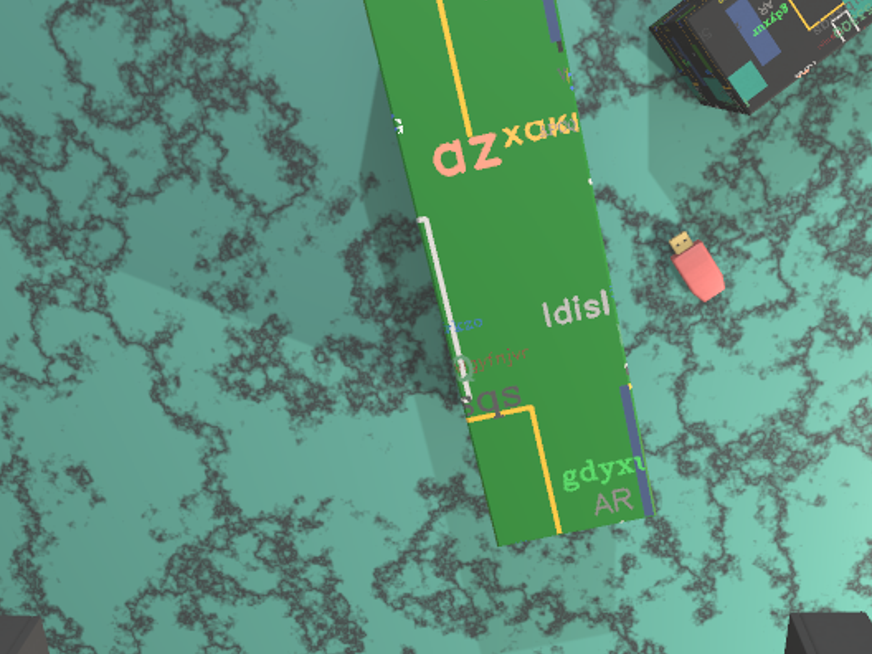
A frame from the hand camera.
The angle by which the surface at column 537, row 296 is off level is 0°.
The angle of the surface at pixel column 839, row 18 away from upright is 90°.
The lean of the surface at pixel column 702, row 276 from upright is 90°.
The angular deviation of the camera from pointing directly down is 15°.
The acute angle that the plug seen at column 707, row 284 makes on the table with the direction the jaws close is 56°.
